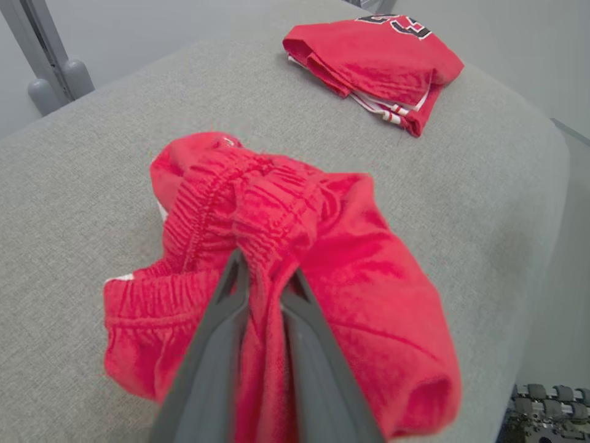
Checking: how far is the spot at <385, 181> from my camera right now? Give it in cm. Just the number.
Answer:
30.2
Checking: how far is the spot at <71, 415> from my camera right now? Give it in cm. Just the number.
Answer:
15.6
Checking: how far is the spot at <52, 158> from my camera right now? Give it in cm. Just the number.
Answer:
25.3
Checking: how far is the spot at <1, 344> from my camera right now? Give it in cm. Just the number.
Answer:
16.7
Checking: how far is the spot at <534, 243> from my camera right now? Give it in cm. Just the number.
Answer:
31.4
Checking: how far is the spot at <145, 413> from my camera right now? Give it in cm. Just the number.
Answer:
16.4
